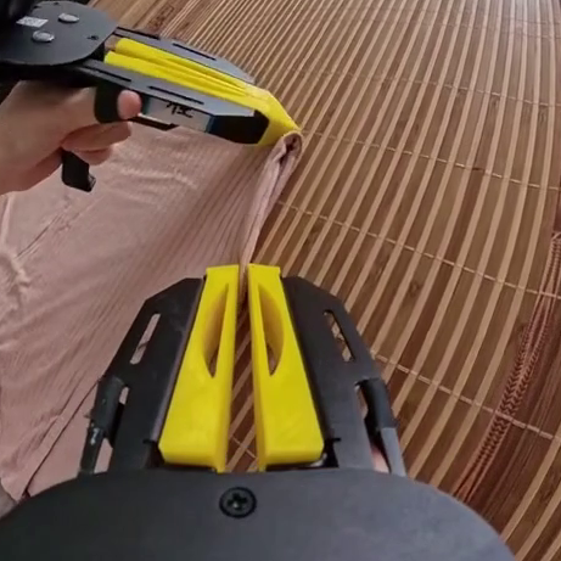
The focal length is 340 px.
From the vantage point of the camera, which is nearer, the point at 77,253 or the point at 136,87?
the point at 136,87

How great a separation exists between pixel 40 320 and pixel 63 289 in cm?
4.5

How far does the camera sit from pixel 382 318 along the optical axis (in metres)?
0.175

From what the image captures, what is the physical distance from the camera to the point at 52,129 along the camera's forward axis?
13.8cm

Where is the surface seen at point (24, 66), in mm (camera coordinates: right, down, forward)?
(-112, -91, 104)

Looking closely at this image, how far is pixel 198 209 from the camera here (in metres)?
0.249

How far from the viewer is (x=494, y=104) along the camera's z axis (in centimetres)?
17.9

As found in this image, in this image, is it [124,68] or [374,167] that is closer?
[124,68]

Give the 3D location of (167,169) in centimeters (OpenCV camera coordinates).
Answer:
(-10.0, -9.7, 28.1)

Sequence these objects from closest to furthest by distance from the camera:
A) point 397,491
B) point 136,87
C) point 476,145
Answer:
1. point 397,491
2. point 136,87
3. point 476,145

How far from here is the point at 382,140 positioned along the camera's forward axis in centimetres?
20.6

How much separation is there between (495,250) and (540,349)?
2.18 inches

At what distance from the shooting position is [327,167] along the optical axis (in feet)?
0.714

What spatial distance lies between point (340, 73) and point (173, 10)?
0.405 metres

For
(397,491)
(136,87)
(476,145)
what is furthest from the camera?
(476,145)

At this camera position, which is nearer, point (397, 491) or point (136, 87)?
point (397, 491)

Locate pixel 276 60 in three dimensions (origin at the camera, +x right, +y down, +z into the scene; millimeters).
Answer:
(0, -202, 274)

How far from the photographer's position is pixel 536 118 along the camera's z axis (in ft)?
0.536

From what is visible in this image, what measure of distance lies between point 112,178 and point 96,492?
1.096ft

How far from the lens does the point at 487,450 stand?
0.131m

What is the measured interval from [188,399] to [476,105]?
23.1 centimetres

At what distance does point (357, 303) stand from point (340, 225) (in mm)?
49

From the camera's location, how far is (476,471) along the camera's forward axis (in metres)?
0.130
